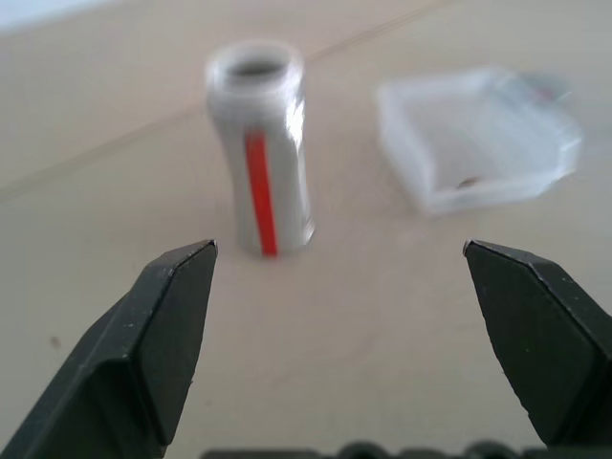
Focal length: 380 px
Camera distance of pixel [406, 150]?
25.3 centimeters
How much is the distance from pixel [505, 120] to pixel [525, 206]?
7.8 centimeters
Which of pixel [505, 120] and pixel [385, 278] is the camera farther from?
Pixel [505, 120]
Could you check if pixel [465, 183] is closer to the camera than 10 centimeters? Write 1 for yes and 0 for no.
0
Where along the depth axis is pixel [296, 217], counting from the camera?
21.8 centimeters
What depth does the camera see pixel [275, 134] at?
17.3 centimeters
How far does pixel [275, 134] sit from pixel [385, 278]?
9.6 centimeters
